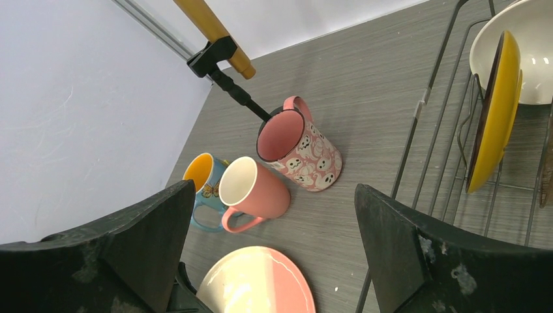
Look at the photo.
[request] If the right half of the photo were blacked out, could you still see the part of the white bowl located at (525, 19)?
(1) no
(2) yes
[reply] 1
[request] Suppose someone pokes the white bowl located at (525, 19) so it slides left in the picture; does it go toward the centre or away from the centre of the frame?
(1) toward the centre
(2) away from the centre
[reply] 1
